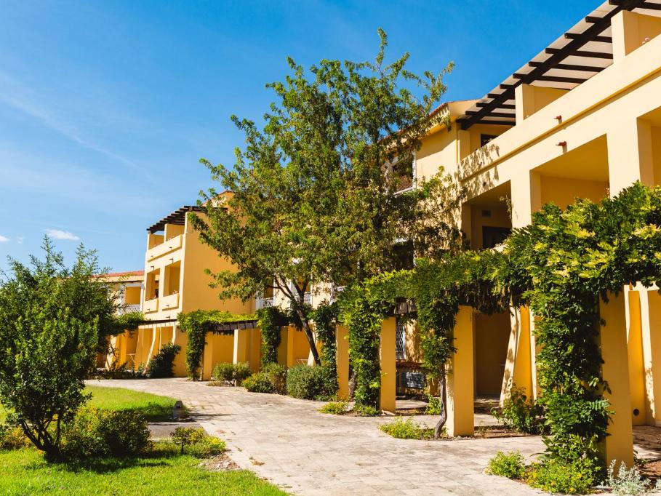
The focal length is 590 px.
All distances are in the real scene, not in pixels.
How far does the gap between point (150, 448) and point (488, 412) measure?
8.39 m

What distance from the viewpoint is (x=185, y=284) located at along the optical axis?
102 ft

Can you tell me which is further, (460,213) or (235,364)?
(235,364)

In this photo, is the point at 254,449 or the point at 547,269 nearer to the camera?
the point at 547,269

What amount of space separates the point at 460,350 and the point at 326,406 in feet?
17.6

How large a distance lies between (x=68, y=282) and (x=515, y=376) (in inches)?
425

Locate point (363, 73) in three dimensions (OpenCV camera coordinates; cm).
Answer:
(94, -488, 1649)

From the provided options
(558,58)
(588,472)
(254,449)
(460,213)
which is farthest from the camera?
(460,213)

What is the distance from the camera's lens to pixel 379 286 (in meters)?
13.5

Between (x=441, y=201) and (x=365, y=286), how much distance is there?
542 cm

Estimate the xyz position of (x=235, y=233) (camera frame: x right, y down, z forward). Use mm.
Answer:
(-3153, -498, 19691)

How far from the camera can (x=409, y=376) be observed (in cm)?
1863

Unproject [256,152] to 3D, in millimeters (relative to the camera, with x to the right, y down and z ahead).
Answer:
(-2375, -3064, 18903)

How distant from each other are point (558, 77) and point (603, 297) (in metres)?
10.3

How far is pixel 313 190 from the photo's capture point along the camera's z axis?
16507mm

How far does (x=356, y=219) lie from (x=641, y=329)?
280 inches

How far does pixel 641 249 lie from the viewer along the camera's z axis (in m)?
6.43

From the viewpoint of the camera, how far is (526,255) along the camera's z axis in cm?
759

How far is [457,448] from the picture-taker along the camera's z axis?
9563 millimetres

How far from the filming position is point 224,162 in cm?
1948

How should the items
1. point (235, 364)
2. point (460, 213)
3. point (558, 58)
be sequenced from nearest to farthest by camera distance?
point (558, 58)
point (460, 213)
point (235, 364)

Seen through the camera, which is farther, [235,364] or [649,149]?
[235,364]

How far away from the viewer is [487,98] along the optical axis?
16.6 metres
